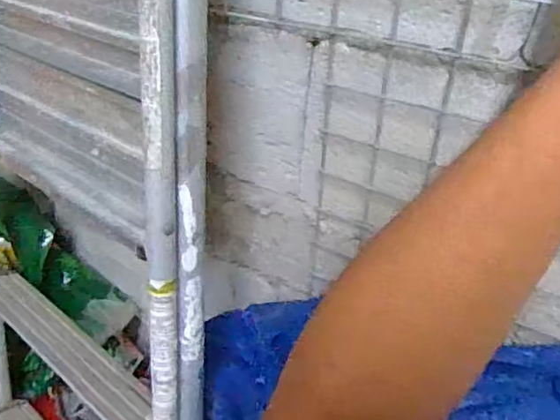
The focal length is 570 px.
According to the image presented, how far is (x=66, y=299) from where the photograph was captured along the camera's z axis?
907 mm

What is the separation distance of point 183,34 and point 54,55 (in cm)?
19.3

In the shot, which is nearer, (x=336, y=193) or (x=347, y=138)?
(x=347, y=138)

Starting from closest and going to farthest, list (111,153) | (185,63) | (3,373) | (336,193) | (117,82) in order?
(185,63)
(117,82)
(111,153)
(336,193)
(3,373)

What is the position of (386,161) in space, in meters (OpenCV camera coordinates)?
(0.103, -0.052, 0.594)

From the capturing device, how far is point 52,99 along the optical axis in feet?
1.70

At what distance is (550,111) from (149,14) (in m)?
0.22

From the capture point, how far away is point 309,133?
625 millimetres

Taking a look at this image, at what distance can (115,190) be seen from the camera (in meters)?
0.51

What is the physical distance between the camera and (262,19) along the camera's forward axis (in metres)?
0.55

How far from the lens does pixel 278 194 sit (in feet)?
2.23

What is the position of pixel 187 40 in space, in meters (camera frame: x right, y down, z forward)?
(-0.064, -0.115, 0.368)

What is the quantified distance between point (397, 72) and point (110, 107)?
0.864 feet

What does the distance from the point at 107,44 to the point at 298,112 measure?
23.5cm

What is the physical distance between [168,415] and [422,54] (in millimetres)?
382

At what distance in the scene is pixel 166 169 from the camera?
0.39 metres

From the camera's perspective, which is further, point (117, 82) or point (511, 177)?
point (117, 82)

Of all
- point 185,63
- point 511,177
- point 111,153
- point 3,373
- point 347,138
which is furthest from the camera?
point 3,373

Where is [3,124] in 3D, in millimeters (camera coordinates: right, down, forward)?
(-318, -97, 602)

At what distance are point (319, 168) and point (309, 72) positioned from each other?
0.12 meters

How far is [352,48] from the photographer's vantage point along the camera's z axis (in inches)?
21.14

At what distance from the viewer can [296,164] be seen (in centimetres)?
65.2

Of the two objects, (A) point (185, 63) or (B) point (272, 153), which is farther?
(B) point (272, 153)
